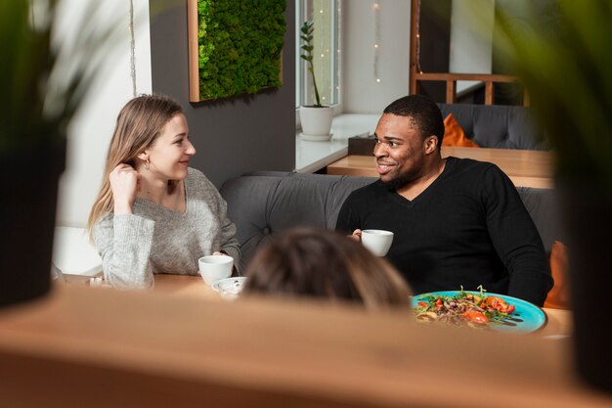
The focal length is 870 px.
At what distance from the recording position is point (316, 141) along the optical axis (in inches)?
194

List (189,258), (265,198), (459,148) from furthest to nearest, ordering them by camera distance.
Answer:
1. (459,148)
2. (265,198)
3. (189,258)

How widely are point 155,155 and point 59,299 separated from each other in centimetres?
199

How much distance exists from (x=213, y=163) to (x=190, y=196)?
0.72 m

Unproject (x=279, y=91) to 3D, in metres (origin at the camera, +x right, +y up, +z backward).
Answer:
(-0.12, 0.51, -3.96)

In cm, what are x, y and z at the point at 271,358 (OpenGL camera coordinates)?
(-2, -7, -39)

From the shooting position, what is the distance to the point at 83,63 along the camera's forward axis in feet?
1.63

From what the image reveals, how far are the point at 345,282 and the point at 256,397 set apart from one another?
1.08ft

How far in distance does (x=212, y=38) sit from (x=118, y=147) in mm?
870

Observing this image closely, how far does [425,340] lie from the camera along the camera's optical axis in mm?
417

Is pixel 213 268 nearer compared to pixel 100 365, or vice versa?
pixel 100 365

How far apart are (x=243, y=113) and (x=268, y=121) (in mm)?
273

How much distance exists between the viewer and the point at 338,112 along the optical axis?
6.36 metres

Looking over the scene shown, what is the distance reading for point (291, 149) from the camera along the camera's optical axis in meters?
4.14

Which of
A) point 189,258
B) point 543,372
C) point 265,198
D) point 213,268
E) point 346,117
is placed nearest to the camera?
point 543,372

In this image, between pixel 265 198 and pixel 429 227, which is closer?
pixel 429 227

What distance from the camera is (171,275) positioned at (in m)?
2.34

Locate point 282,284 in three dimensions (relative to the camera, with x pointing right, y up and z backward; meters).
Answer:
(-0.02, -0.07, -0.72)

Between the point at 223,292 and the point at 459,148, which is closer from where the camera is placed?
the point at 223,292

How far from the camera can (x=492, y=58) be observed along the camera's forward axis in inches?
16.2

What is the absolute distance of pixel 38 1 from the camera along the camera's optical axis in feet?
1.52

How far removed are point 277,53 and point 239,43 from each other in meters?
0.43

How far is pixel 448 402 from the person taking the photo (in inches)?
14.4
